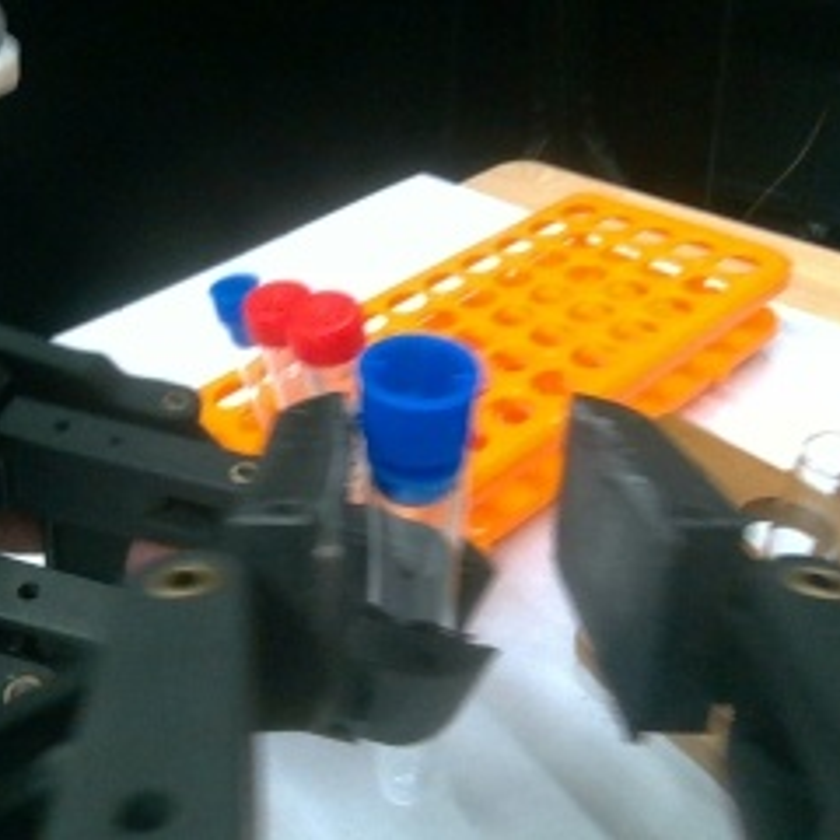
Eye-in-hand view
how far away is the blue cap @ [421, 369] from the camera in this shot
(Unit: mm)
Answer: Approx. 99 mm.
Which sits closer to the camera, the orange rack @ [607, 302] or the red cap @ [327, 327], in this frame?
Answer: The red cap.
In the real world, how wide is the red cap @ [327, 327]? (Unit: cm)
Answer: Approx. 1.8 cm.
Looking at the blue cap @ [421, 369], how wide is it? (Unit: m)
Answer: Approx. 0.013 m.
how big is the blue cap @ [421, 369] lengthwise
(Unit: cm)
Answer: Approx. 2.2 cm.
